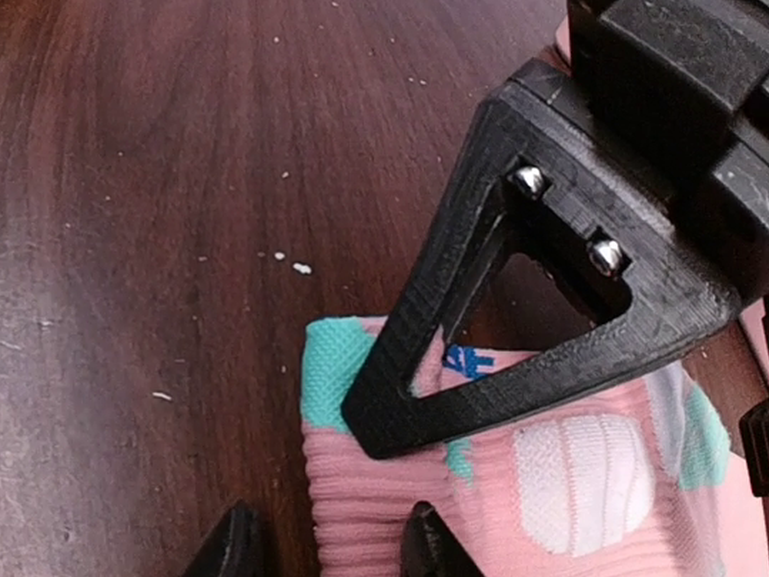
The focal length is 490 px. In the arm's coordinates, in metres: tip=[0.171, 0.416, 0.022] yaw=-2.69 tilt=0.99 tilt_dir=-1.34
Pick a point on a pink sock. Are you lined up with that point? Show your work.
Pink sock: pixel (609, 497)
Spot straight below the gripper: (320, 525)
Gap right in the image ≈ 0.089 m
Gap up in the image ≈ -0.002 m
Image right, in the arm's axes = (cos(yaw), sin(yaw)) = (cos(-2.69), sin(-2.69)) = (-0.900, -0.436)
Image up, in the arm's axes = (-sin(yaw), cos(yaw)) = (0.436, -0.900)
Move = gap right × image right + gap up × image up = 0.089 × (-0.900, -0.436) + (-0.002) × (0.436, -0.900) = (-0.081, -0.037) m
Target = tip + move = (0.171, 0.416) + (-0.081, -0.037) = (0.090, 0.379) m
Length of the move = √((-0.081)² + (-0.037)²) = 0.089 m
Lined up (within 0.02 m)? 0.089 ≥ 0.02, so no
